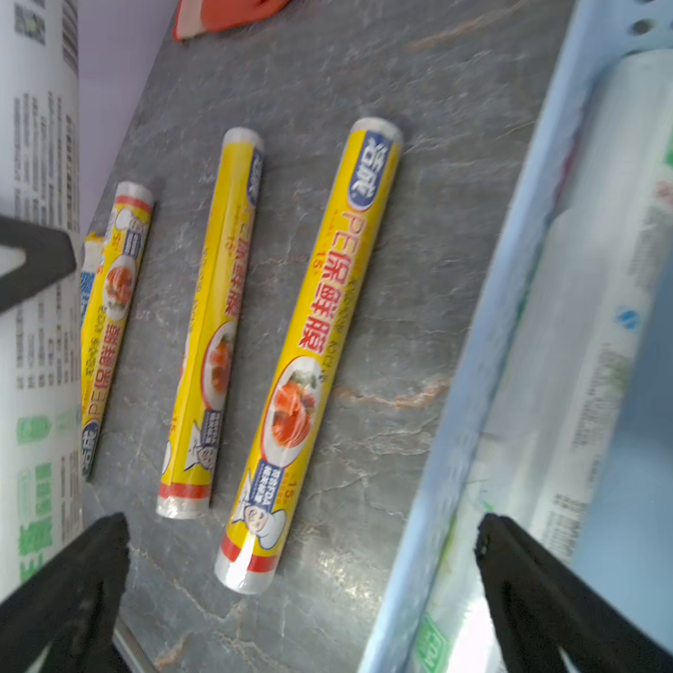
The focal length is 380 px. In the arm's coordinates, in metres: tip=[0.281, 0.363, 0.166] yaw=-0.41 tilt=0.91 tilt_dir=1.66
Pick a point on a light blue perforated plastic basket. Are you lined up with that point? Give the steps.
Light blue perforated plastic basket: pixel (668, 526)
Spot straight below the gripper: (436, 495)
Error right in the image ≈ 0.098 m
Error up in the image ≈ -0.008 m
Image right, in the arm's axes = (cos(yaw), sin(yaw)) = (cos(-0.41), sin(-0.41)) = (0.917, -0.399)
Image up, in the arm's axes = (-sin(yaw), cos(yaw)) = (0.399, 0.917)
Move = error right × image right + error up × image up = 0.098 × (0.917, -0.399) + (-0.008) × (0.399, 0.917) = (0.087, -0.046) m
Target = tip + move = (0.281, 0.363) + (0.087, -0.046) = (0.368, 0.317) m
Distance to move = √(0.087² + (-0.046)²) = 0.098 m
Lined up (within 0.02 m)? 0.098 ≥ 0.02, so no
